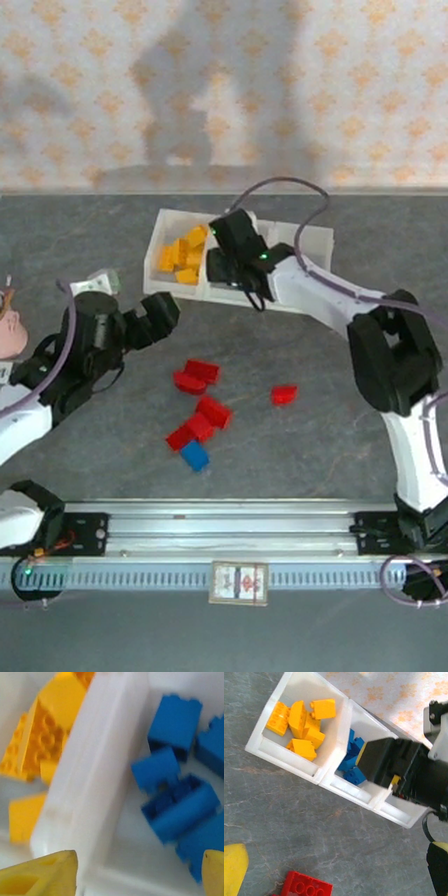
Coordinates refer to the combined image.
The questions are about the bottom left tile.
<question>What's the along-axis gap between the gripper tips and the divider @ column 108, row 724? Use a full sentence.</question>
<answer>Along the gripper's pointing direction, the divider @ column 108, row 724 lies ahead of the fingertips by 2.3 inches.</answer>
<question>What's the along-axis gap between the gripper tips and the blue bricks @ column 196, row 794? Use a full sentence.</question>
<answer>Along the gripper's pointing direction, the blue bricks @ column 196, row 794 lies ahead of the fingertips by 2.2 inches.</answer>
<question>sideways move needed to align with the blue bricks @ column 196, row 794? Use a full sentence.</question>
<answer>The lateral offset of the blue bricks @ column 196, row 794 from the gripper fingertips is 1.4 inches to the right.</answer>
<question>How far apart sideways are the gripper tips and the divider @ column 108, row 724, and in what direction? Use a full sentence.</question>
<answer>The arm's lateral step to align the jaws with the divider @ column 108, row 724 is 0.7 inches to the left.</answer>
